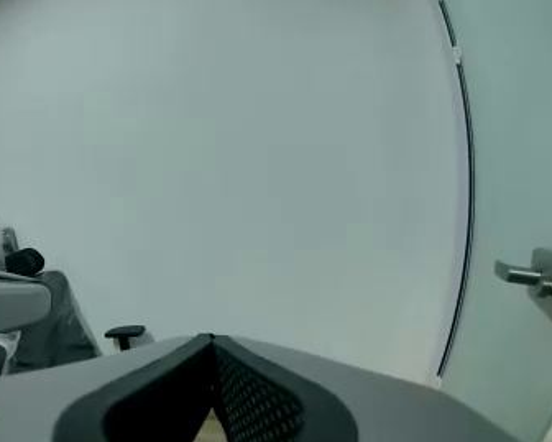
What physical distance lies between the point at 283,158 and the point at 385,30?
0.85 meters

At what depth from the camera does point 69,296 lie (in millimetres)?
902

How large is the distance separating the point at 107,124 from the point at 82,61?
41.2 centimetres

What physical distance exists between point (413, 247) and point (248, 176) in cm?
77.2

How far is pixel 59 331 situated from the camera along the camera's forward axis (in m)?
0.78

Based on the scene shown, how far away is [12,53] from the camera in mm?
776

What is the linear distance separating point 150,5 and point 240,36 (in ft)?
1.70

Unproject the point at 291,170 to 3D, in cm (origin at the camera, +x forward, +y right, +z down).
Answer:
(101.4, 6.7, -20.7)

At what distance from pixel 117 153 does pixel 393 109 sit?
4.082 ft

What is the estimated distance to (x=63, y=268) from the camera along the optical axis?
2.973 ft

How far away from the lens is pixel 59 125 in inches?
34.14

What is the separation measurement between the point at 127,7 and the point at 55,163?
0.90 m

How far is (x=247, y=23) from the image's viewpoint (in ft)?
3.15

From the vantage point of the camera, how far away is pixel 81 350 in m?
0.84

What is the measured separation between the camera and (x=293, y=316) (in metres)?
1.05

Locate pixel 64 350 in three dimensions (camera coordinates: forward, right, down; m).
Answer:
(0.762, -0.891, 0.593)

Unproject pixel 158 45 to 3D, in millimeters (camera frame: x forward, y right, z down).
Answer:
(913, -503, -827)

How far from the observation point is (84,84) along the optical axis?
873mm
